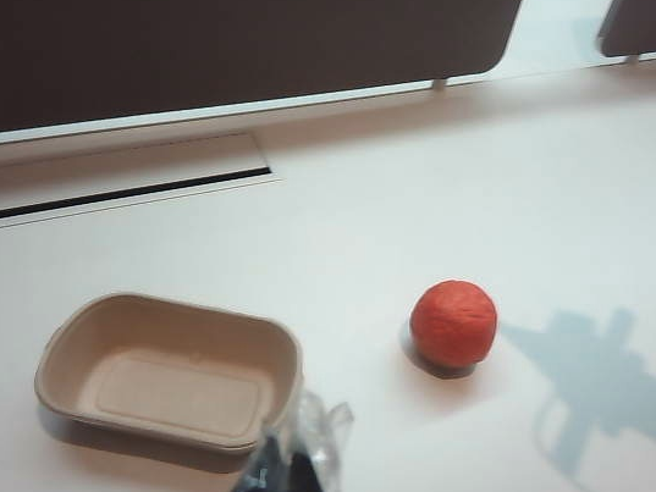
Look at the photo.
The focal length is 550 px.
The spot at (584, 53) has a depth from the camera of 1065mm.
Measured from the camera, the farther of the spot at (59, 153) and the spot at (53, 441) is the spot at (59, 153).
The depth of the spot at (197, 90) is 699mm.
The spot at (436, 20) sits 742mm from the camera.
